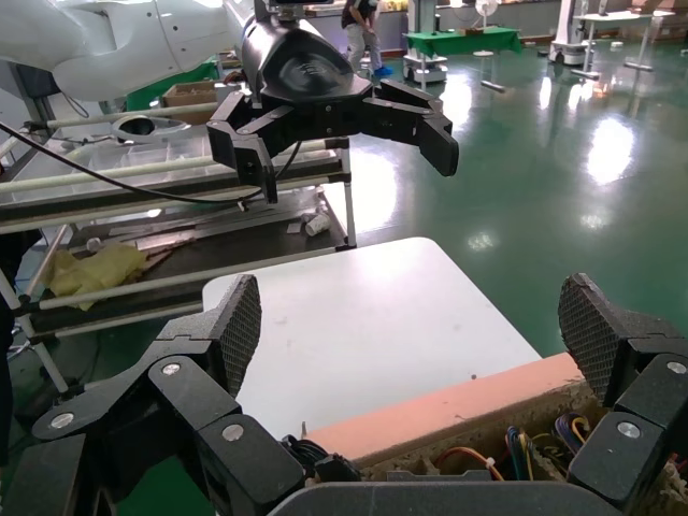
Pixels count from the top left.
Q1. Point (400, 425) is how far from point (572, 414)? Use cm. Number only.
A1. 16.6

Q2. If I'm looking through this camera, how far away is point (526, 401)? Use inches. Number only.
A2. 16.5

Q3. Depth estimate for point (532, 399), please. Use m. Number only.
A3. 0.421

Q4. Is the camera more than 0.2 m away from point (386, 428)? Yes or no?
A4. yes

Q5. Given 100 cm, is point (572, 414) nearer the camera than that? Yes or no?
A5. yes

